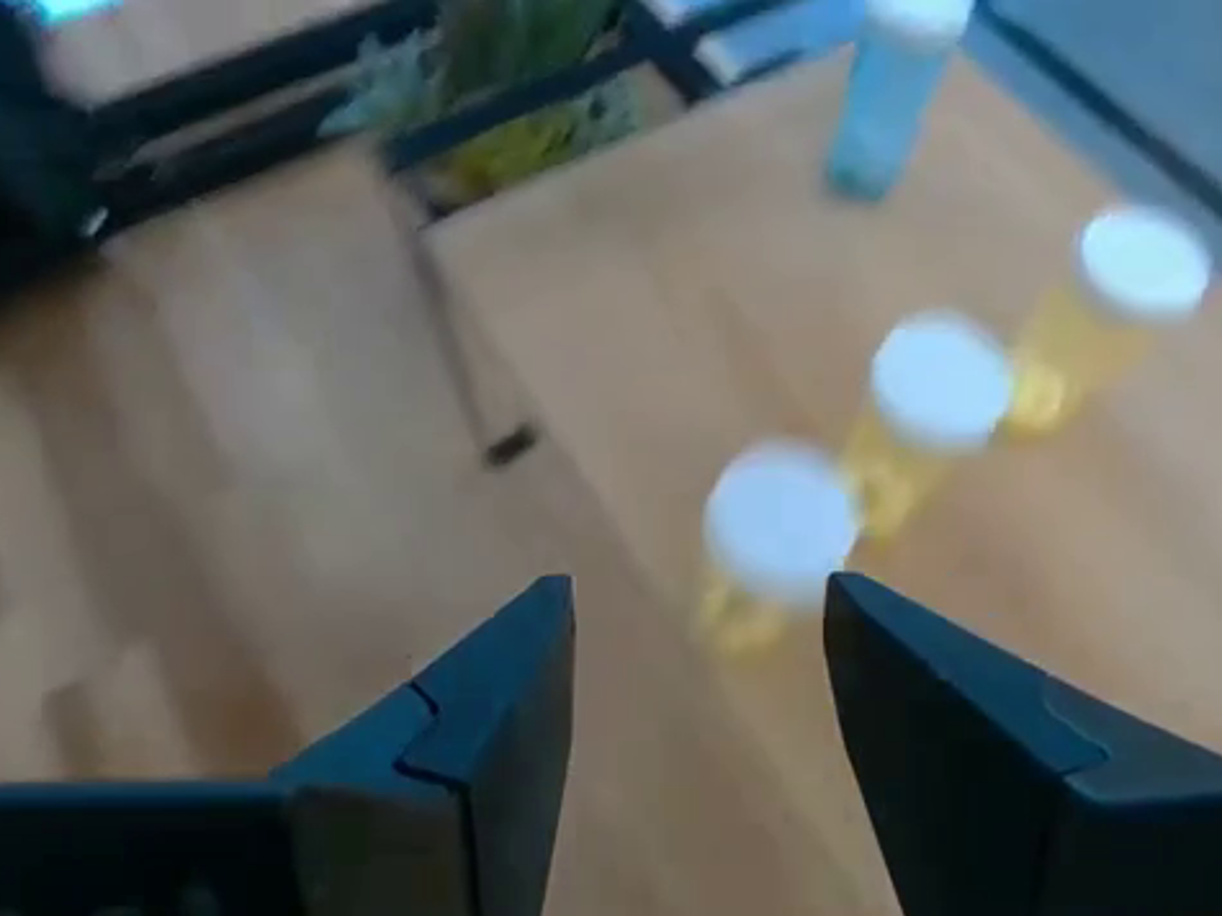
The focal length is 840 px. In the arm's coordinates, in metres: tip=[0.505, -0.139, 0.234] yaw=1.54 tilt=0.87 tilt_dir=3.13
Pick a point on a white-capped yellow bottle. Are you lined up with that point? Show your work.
White-capped yellow bottle: pixel (940, 369)
Where the gripper would land if lowered vertically: (671, 817)
Error right in the picture ≈ 0.046 m
Error up in the picture ≈ 0.056 m
Picture right, in the arm's axes = (cos(yaw), sin(yaw)) = (cos(1.54), sin(1.54)) = (0.031, 1.000)
Picture up, in the arm's axes = (-sin(yaw), cos(yaw)) = (-1.000, 0.031)
Move = error right · picture right + error up · picture up = 0.046 · (0.031, 1.000) + 0.056 · (-1.000, 0.031) = (-0.055, 0.048) m
Target = tip + move = (0.505, -0.139) + (-0.055, 0.048) = (0.450, -0.091) m
Distance to move = √((-0.055)² + 0.048²) = 0.073 m
Lined up (within 0.02 m)? 0.073 ≥ 0.02, so no
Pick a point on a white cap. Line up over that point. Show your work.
White cap: pixel (780, 513)
Where the gripper would land if lowered vertically: (671, 817)
Error right in the picture ≈ 0.014 m
Error up in the picture ≈ 0.026 m
Picture right, in the arm's axes = (cos(yaw), sin(yaw)) = (cos(1.54), sin(1.54)) = (0.031, 1.000)
Picture up, in the arm's axes = (-sin(yaw), cos(yaw)) = (-1.000, 0.031)
Move = error right · picture right + error up · picture up = 0.014 · (0.031, 1.000) + 0.026 · (-1.000, 0.031) = (-0.026, 0.015) m
Target = tip + move = (0.505, -0.139) + (-0.026, 0.015) = (0.479, -0.124) m
Distance to move = √((-0.026)² + 0.015²) = 0.030 m
Lined up before the move (within 0.02 m)? 0.030 ≥ 0.02, so no
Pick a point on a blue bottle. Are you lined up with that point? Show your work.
Blue bottle: pixel (865, 168)
Where the gripper would land if lowered vertically: (671, 817)
Error right in the picture ≈ 0.057 m
Error up in the picture ≈ 0.162 m
Picture right, in the arm's axes = (cos(yaw), sin(yaw)) = (cos(1.54), sin(1.54)) = (0.031, 1.000)
Picture up, in the arm's axes = (-sin(yaw), cos(yaw)) = (-1.000, 0.031)
Move = error right · picture right + error up · picture up = 0.057 · (0.031, 1.000) + 0.162 · (-1.000, 0.031) = (-0.160, 0.062) m
Target = tip + move = (0.505, -0.139) + (-0.160, 0.062) = (0.345, -0.077) m
Distance to move = √((-0.160)² + 0.062²) = 0.172 m
Lined up (within 0.02 m)? 0.172 ≥ 0.02, so no
